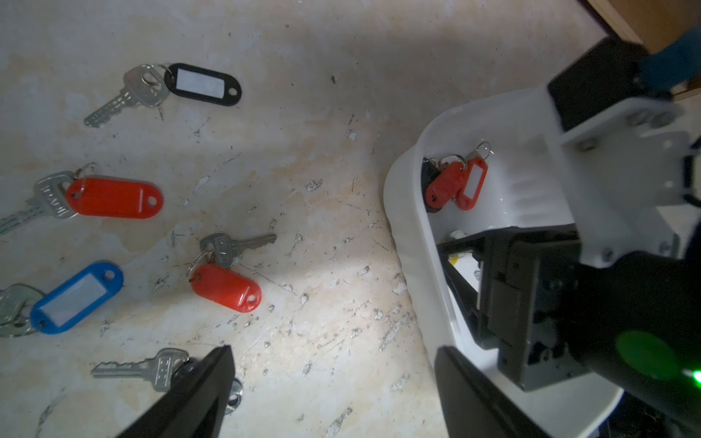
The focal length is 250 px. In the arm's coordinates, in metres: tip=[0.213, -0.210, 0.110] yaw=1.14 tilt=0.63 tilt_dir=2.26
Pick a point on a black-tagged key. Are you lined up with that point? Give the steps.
Black-tagged key: at (193, 83)
Going straight down, the gripper lands at: (304, 300)
Error right in the picture ≈ -0.082 m
Error up in the picture ≈ 0.146 m
Picture right, in the arm's axes = (cos(yaw), sin(yaw)) = (cos(1.14), sin(1.14)) = (0.418, 0.909)
Picture up, in the arm's axes = (-sin(yaw), cos(yaw)) = (-0.909, 0.418)
Move = error right · picture right + error up · picture up = -0.082 · (0.418, 0.909) + 0.146 · (-0.909, 0.418) = (-0.167, -0.014) m
Target = tip + move = (0.213, -0.210) + (-0.167, -0.014) = (0.046, -0.224) m
Distance to move = √((-0.167)² + (-0.014)²) = 0.168 m
Lined up (within 0.02 m)? 0.168 ≥ 0.02, so no
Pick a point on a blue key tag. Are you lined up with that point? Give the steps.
Blue key tag: at (71, 302)
Going straight down, the gripper lands at: (304, 300)
Error right in the picture ≈ -0.141 m
Error up in the picture ≈ 0.009 m
Picture right, in the arm's axes = (cos(yaw), sin(yaw)) = (cos(1.14), sin(1.14)) = (0.418, 0.909)
Picture up, in the arm's axes = (-sin(yaw), cos(yaw)) = (-0.909, 0.418)
Move = error right · picture right + error up · picture up = -0.141 · (0.418, 0.909) + 0.009 · (-0.909, 0.418) = (-0.067, -0.124) m
Target = tip + move = (0.213, -0.210) + (-0.067, -0.124) = (0.146, -0.334) m
Distance to move = √((-0.067)² + (-0.124)²) = 0.141 m
Lined up (within 0.02 m)? 0.141 ≥ 0.02, so no
